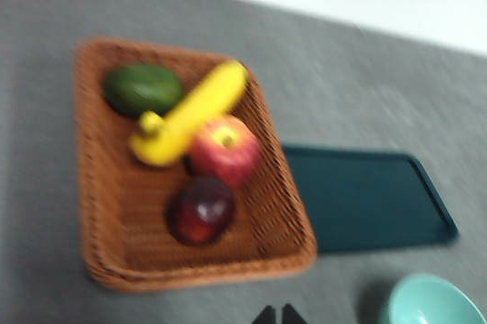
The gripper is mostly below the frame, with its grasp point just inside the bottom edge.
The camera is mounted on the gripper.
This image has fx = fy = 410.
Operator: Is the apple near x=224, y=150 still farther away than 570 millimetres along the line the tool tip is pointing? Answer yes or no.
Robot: No.
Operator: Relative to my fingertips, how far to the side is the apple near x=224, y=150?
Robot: 5.4 centimetres to the left.
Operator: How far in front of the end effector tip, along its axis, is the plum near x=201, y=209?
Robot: About 22.8 centimetres.
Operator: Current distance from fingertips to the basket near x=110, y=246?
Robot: About 24.8 centimetres.
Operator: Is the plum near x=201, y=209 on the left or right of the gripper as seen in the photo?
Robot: Left.
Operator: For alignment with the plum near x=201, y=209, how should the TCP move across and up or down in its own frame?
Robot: 6.8 centimetres to the left and 4.5 centimetres down.
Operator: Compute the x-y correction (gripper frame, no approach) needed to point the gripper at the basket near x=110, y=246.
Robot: 13.6 centimetres to the left and 6.6 centimetres down.
